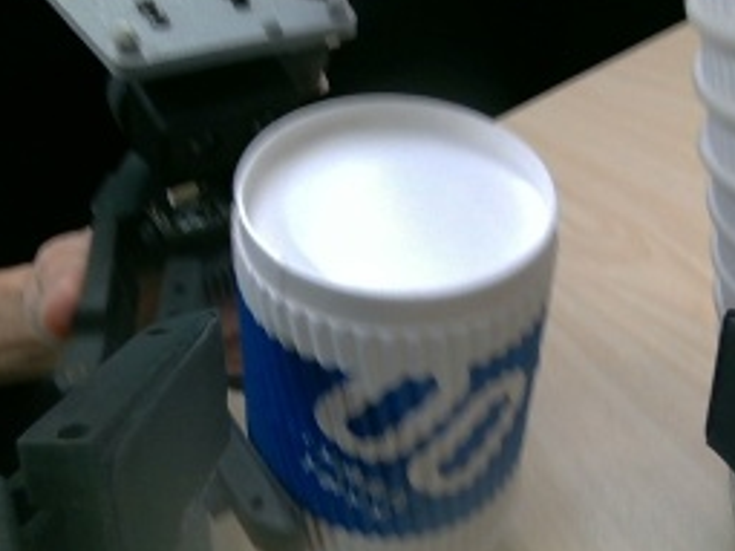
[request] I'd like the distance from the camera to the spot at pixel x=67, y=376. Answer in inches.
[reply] The spot at pixel x=67, y=376 sits about 6.0 in away.
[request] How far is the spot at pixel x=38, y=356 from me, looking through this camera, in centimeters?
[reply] It's 34.4 cm away.
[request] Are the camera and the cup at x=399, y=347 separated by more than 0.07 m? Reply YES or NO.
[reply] YES
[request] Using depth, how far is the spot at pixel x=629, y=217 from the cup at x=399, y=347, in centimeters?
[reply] Approximately 29.3 cm.
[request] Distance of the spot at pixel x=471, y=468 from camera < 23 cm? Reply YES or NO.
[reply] YES
